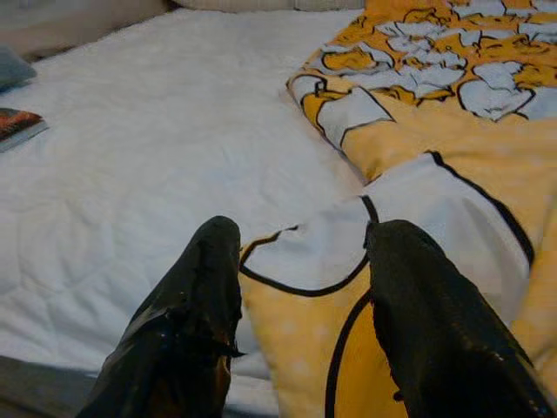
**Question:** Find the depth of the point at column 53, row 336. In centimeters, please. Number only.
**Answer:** 27.8

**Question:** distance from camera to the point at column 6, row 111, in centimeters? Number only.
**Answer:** 52.9

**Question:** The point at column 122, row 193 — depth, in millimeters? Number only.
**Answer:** 383

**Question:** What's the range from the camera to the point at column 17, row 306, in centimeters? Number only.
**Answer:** 29.9

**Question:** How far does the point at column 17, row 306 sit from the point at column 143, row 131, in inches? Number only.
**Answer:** 10.8

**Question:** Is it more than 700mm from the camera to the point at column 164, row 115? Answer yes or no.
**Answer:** no

